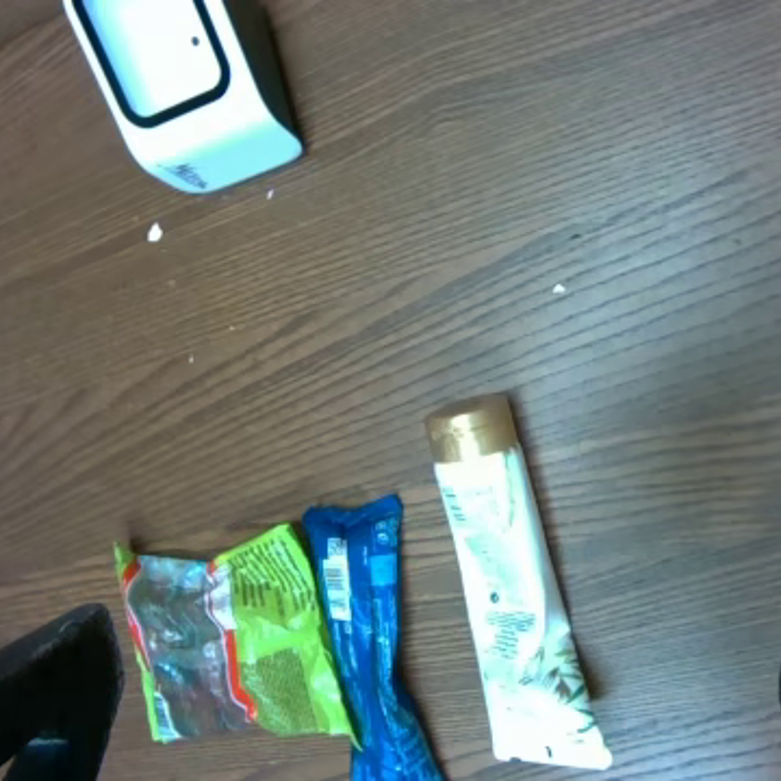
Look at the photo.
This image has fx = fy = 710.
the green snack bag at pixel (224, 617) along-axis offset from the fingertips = 284 millimeters.
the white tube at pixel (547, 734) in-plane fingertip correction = Right: 54 millimeters; down: 262 millimeters.
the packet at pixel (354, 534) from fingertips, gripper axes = Left: 59 millimeters; down: 192 millimeters; forward: 286 millimeters.
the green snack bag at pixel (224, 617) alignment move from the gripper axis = Left: 148 millimeters; down: 258 millimeters.
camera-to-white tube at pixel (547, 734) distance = 384 millimeters.
